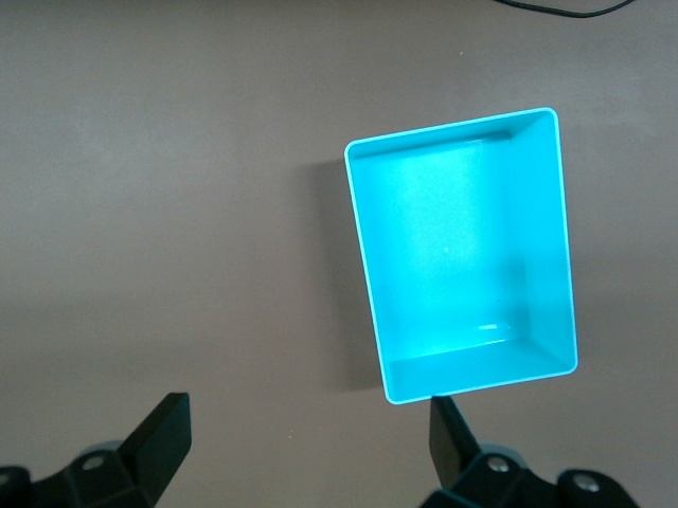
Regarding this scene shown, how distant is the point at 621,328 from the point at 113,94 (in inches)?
30.97

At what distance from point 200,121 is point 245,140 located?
0.210 ft

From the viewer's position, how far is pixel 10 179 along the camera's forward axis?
55.3 centimetres

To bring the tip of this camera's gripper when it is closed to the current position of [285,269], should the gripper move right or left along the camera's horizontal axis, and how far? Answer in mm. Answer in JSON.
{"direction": "left", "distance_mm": 68}

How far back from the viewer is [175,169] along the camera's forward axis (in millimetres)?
555

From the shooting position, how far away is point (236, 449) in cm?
61.9

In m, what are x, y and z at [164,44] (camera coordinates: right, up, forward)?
(-0.231, 0.276, 0.531)

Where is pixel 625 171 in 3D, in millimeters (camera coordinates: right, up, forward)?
(396, 117, 566)

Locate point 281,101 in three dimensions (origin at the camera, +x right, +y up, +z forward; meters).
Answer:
(-0.080, 0.206, 0.544)

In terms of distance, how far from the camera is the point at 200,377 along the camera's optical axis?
0.600m

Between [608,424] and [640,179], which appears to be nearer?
[640,179]

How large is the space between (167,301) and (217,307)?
7.1 cm

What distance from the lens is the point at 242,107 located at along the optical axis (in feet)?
1.785

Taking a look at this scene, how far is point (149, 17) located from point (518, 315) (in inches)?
25.42

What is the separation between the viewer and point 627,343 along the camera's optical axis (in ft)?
1.981

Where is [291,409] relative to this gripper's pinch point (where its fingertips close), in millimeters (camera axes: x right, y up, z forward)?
(-63, -169, 446)

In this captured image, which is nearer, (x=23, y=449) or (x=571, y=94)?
(x=571, y=94)

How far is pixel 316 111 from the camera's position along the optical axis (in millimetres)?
547

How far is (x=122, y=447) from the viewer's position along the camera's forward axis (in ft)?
0.378

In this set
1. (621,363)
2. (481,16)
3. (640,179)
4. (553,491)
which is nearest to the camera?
(553,491)

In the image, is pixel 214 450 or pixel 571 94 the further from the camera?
pixel 214 450

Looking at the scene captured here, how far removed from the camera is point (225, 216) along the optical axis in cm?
56.6

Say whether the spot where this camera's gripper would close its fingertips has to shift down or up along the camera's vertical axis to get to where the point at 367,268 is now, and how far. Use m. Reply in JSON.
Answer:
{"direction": "up", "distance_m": 0.045}

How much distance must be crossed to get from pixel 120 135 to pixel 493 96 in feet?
1.653

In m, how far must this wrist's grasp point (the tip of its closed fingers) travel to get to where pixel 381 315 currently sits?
0.432

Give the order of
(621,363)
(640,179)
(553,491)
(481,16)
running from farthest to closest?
(621,363) → (640,179) → (481,16) → (553,491)

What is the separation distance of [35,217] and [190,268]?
222 millimetres
